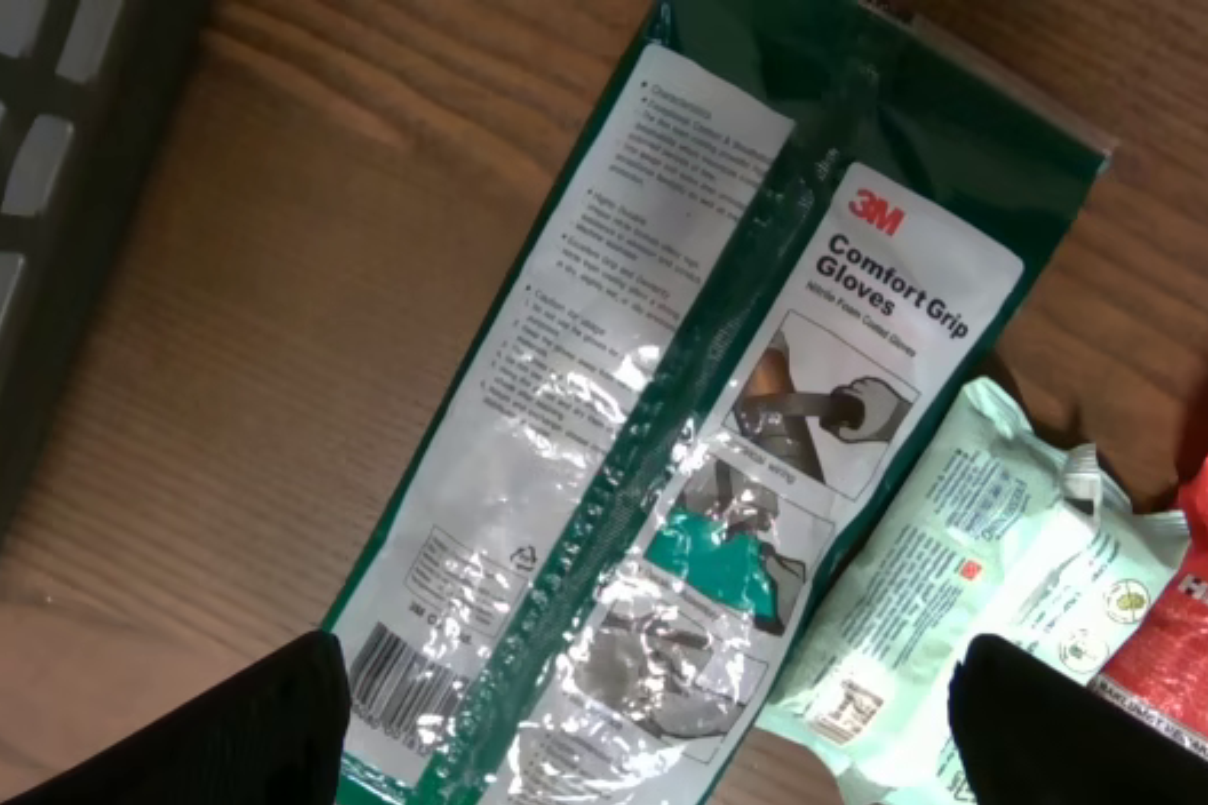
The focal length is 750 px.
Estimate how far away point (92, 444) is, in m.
0.24
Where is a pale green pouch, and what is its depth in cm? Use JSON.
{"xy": [1012, 552], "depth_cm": 21.3}
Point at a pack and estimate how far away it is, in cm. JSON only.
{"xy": [808, 213], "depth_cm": 21.2}
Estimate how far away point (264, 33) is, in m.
0.23
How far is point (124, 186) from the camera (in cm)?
22.1
